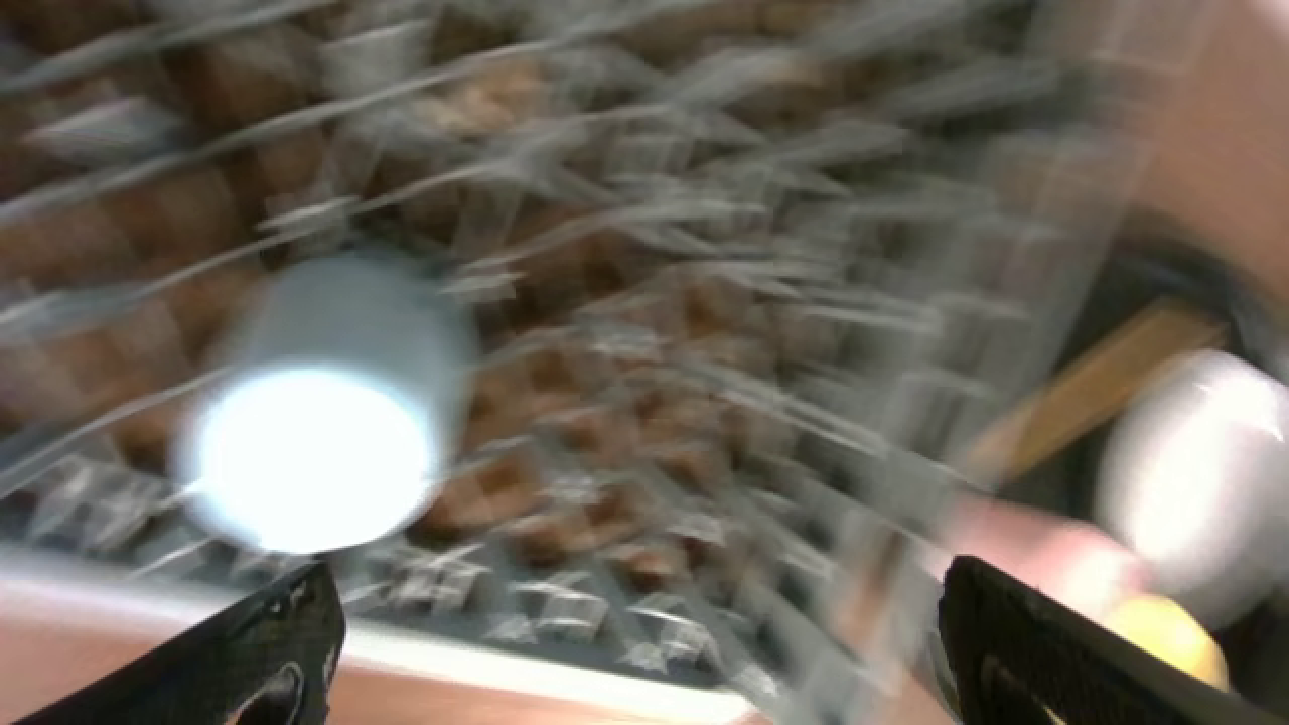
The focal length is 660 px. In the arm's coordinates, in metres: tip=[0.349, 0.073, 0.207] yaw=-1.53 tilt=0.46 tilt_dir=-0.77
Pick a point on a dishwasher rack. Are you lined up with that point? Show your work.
Dishwasher rack: at (766, 363)
Spot straight below the gripper: (483, 374)
Error right in the picture: about 0.141 m
Error up in the picture: about -0.001 m
Picture right, in the arm's axes = (cos(yaw), sin(yaw)) = (cos(-1.53), sin(-1.53)) = (0.041, -0.999)
Picture up, in the arm's axes = (-sin(yaw), cos(yaw)) = (0.999, 0.041)
Move = error right * picture right + error up * picture up = 0.141 * (0.041, -0.999) + (-0.001) * (0.999, 0.041) = (0.005, -0.141) m
Goal = tip + move = (0.349, 0.073) + (0.005, -0.141) = (0.354, -0.068) m
Length of the move = sqrt(0.005^2 + (-0.141)^2) = 0.141 m
Lined up (within 0.02 m)? 0.141 >= 0.02, so no
